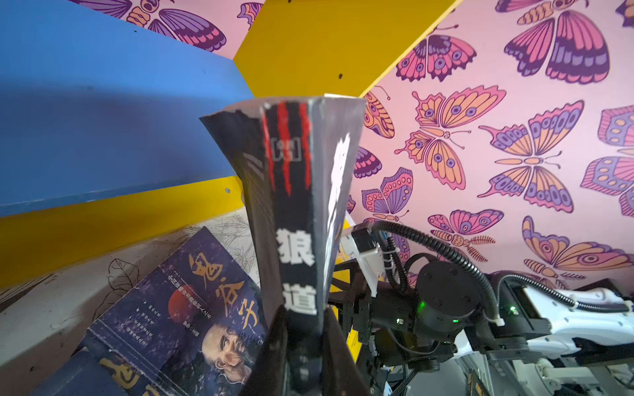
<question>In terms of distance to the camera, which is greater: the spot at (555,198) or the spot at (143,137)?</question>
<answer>the spot at (555,198)</answer>
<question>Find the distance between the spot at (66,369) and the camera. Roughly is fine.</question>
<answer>about 17 centimeters</answer>
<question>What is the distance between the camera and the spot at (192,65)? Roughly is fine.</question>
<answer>about 30 centimeters</answer>
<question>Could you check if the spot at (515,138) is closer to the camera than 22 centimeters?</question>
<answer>no</answer>
